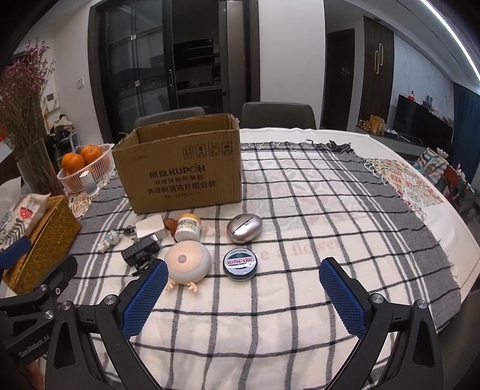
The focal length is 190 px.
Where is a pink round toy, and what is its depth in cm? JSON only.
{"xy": [187, 262], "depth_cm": 23.1}
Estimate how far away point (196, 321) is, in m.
0.197
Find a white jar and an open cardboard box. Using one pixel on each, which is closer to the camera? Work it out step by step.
White jar: pixel (187, 227), depth ≈ 27.2 cm
Open cardboard box: pixel (180, 171), depth ≈ 30.1 cm
Depths: 27.2 < 30.1
Answer: white jar
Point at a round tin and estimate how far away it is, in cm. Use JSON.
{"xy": [240, 264], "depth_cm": 24.4}
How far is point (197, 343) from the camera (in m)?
0.174
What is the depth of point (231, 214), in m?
0.347
